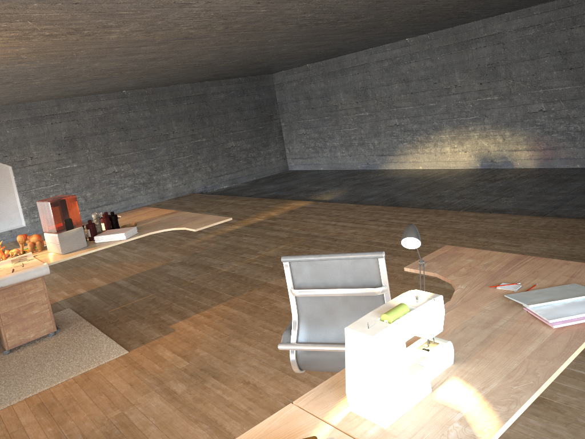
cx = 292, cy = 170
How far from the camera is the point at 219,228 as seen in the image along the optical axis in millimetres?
7546

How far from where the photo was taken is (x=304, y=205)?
8197 millimetres

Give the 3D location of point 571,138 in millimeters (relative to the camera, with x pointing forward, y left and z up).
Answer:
(7903, -4374, 508)

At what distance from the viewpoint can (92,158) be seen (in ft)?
34.1

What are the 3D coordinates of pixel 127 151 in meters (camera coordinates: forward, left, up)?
(10.85, 3.56, 0.41)

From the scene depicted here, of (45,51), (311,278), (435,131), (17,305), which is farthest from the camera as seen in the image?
(435,131)

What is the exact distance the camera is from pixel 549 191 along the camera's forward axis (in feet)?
22.3

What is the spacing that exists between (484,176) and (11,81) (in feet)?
23.6

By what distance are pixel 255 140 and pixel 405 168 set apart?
416 centimetres

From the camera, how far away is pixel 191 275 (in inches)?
217

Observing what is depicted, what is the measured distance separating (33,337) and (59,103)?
22.3ft

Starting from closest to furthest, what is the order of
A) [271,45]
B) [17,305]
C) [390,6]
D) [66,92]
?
[17,305], [390,6], [271,45], [66,92]

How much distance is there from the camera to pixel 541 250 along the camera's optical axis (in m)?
4.48

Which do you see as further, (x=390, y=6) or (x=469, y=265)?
(x=390, y=6)

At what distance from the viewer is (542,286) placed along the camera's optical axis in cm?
206

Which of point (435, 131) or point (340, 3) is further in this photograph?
point (435, 131)

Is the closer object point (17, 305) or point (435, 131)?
point (17, 305)

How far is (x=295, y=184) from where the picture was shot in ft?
36.2

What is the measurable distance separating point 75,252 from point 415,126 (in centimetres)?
750

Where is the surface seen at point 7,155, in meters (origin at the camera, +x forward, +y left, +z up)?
(9.43, 5.34, 0.29)

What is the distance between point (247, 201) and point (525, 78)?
5243 mm

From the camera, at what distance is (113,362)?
371cm

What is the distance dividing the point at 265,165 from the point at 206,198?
2.78m
